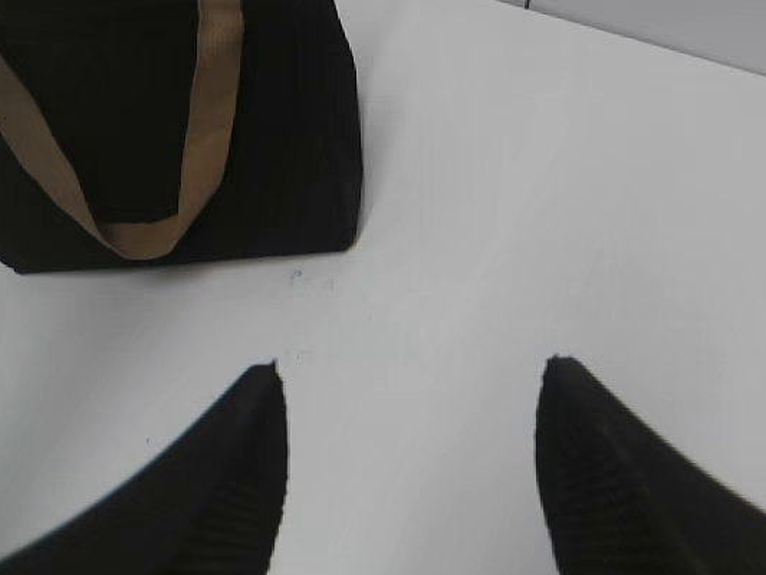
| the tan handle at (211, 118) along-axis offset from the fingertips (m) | 0.316 |
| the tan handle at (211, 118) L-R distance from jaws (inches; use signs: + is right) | -4.4 |
